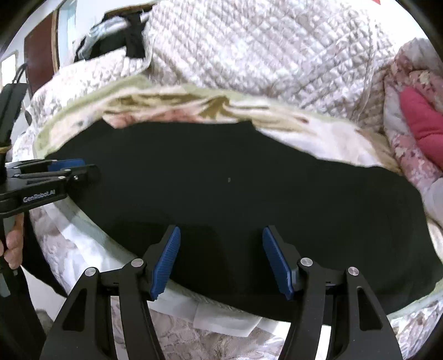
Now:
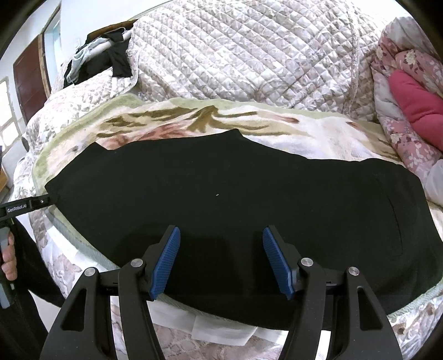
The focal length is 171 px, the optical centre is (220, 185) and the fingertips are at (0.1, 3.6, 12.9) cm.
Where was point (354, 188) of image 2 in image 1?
[358, 191]
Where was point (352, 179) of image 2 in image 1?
[357, 184]
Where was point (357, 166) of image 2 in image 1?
[363, 172]
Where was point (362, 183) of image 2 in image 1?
[366, 188]
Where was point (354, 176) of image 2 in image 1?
[359, 181]
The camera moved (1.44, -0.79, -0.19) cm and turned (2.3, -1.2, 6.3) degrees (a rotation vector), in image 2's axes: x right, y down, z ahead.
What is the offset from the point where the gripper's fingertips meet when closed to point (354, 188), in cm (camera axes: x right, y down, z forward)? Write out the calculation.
Same point in image 1: (358, 191)
Lens distortion: too large to triangulate
Depth ≈ 14.1 cm
Right of the camera ≈ 14.3 cm
Down from the camera ≈ 0.3 cm
Offset = (right, down, depth) - fingertips = (14.3, 0.3, 14.1) - (0.1, 3.6, 12.9) = (14.2, -3.3, 1.2) cm
Would closing now pinch that exact spot? no
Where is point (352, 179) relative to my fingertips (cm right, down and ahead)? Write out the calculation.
Same point in image 1: (357, 184)
Lens distortion: too large to triangulate
Depth ≈ 15.0 cm
Right of the camera ≈ 14.9 cm
Down from the camera ≈ -0.8 cm
Offset = (right, down, depth) - fingertips = (14.9, -0.8, 15.0) - (0.1, 3.6, 12.9) = (14.8, -4.4, 2.1) cm
Would closing now pinch that exact spot? no
